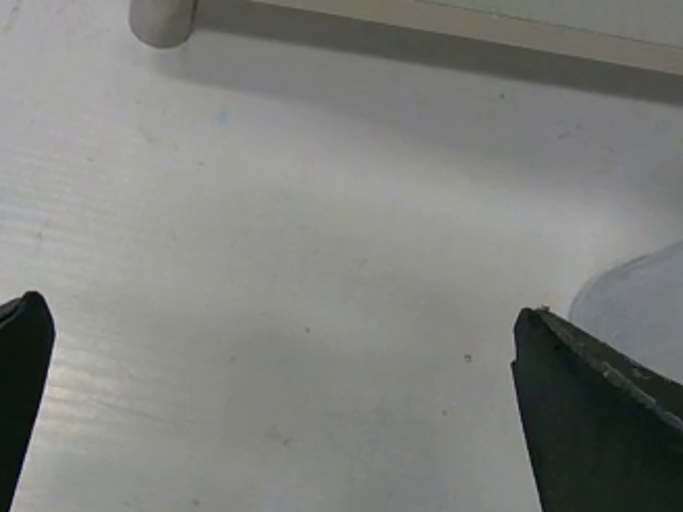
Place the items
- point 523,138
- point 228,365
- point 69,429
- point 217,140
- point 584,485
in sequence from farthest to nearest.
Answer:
point 523,138 > point 217,140 > point 228,365 > point 69,429 > point 584,485

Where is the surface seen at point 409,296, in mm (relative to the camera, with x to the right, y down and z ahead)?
(25, 15, 308)

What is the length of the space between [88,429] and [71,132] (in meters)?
0.11

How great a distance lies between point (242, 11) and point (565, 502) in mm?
253

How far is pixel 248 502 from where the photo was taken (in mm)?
271

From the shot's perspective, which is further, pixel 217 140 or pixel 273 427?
pixel 217 140

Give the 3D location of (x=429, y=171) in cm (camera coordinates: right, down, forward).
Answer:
(3.5, -3.4, 32.7)

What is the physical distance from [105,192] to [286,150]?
70mm

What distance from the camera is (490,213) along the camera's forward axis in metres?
0.33

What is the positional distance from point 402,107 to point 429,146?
0.065ft

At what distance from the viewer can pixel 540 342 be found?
137mm

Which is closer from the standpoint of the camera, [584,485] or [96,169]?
[584,485]

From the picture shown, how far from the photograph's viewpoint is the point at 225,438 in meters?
0.27

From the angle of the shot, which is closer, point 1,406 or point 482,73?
point 1,406

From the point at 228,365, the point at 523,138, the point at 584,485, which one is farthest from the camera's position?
the point at 523,138

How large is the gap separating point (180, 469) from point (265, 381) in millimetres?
41

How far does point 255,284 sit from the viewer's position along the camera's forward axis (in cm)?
29.3

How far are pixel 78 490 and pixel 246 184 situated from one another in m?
0.12

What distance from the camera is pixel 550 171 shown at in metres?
0.34

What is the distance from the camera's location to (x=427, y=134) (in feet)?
1.09

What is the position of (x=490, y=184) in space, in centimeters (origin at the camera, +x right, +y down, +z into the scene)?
(6.0, -2.9, 33.3)

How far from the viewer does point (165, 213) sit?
0.955 ft

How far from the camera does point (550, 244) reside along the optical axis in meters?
0.33
